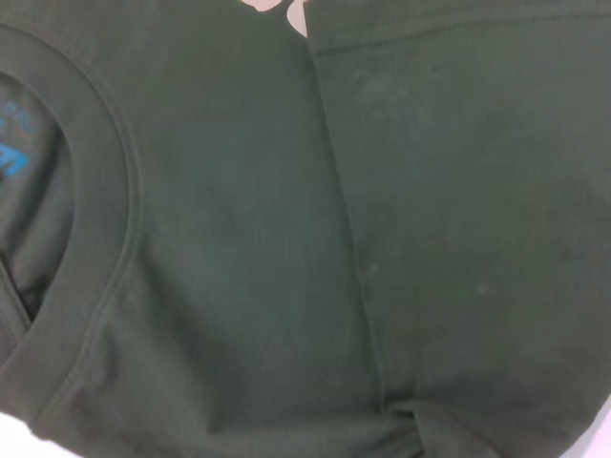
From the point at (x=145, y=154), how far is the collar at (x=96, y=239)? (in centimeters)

That's roughly 3.9 cm.

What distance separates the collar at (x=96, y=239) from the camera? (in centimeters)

Somewhere near 22.8 cm.

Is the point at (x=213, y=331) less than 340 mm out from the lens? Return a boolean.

True

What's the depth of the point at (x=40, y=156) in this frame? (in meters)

Maybe 0.235 m.

